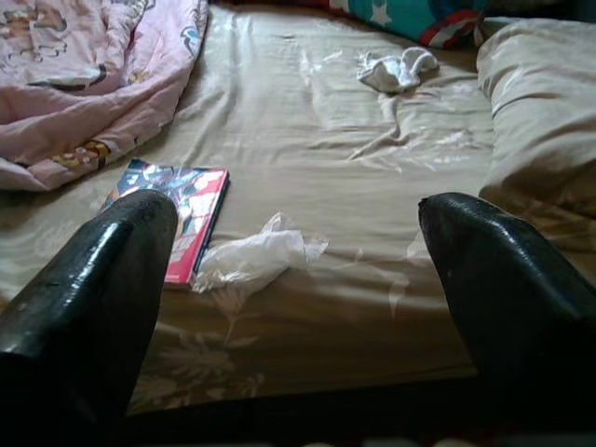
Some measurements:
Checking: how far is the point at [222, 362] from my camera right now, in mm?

~447 millimeters

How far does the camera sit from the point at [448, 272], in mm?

~88 millimeters

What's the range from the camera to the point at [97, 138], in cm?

~57.6 centimeters

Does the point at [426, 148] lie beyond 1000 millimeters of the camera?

no

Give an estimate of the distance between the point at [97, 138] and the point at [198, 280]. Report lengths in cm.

~31.3 centimeters

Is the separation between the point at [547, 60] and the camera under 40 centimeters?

no

